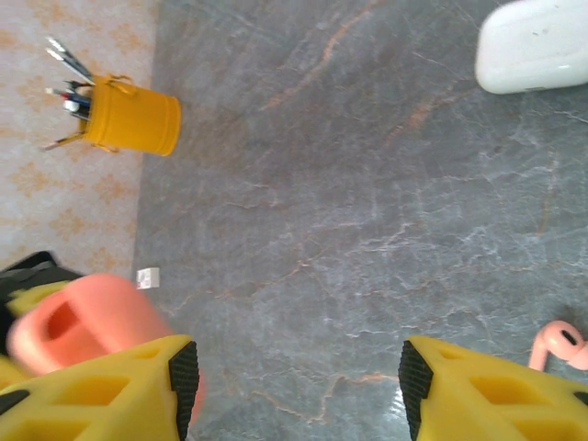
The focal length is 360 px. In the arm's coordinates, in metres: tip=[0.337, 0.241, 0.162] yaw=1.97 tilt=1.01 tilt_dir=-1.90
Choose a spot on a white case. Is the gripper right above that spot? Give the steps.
White case: pixel (533, 47)
Going straight down, the gripper lands at: (510, 310)
Gap right in the picture ≈ 0.029 m
Gap up in the picture ≈ 0.125 m
Picture right, in the arm's axes = (cos(yaw), sin(yaw)) = (cos(1.97), sin(1.97)) = (-0.389, 0.921)
Picture up, in the arm's axes = (-sin(yaw), cos(yaw)) = (-0.921, -0.389)
Move = gap right × picture right + gap up × picture up = 0.029 × (-0.389, 0.921) + 0.125 × (-0.921, -0.389) = (-0.126, -0.022) m
Goal = tip + move = (0.337, 0.241) + (-0.126, -0.022) = (0.211, 0.219) m
Distance to move = √((-0.126)² + (-0.022)²) = 0.128 m
Lined up (within 0.02 m)? 0.128 ≥ 0.02, so no
